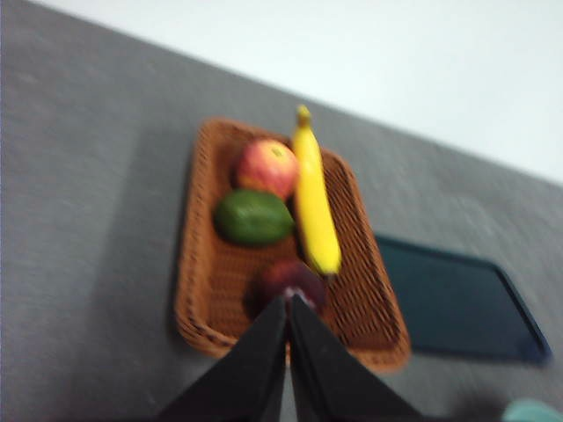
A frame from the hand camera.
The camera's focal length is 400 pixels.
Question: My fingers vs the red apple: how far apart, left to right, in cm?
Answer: 2.3 to the left

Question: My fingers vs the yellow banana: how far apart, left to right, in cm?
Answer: 3.0 to the right

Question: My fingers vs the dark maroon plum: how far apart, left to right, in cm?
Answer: 0.3 to the right

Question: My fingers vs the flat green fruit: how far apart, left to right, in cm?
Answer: 3.4 to the left

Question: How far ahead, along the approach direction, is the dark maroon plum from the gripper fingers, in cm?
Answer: 18.6

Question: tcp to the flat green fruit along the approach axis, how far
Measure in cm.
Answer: 24.8

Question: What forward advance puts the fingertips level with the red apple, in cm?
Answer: 30.4

